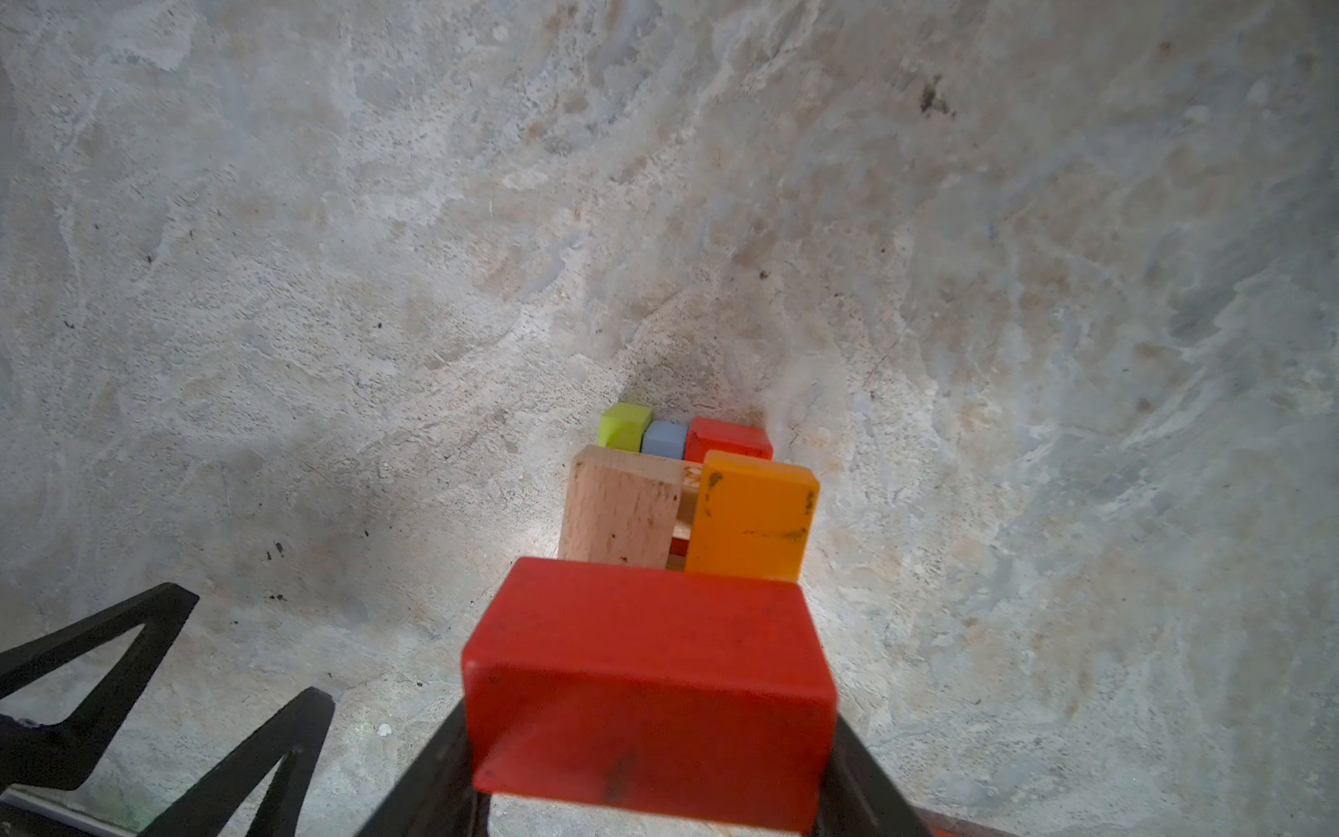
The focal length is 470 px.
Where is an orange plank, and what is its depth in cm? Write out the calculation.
Location: (750, 515)
Endpoints: (695, 509), (809, 530)
Size in pixels = √((809 − 695)² + (530 − 509)²) = 116 px
Actual size ≈ 2.9 cm
Depth = focal length × actual size ÷ size in pixels = 470 × 2.9 ÷ 116 = 11.8 cm
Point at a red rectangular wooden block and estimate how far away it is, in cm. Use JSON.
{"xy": [646, 674], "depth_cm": 7.4}
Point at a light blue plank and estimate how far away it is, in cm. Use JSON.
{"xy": [664, 438], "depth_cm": 16.4}
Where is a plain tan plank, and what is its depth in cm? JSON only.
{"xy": [619, 511], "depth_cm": 12.1}
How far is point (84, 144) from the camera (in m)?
0.199
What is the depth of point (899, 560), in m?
0.189
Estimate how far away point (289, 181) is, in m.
0.190
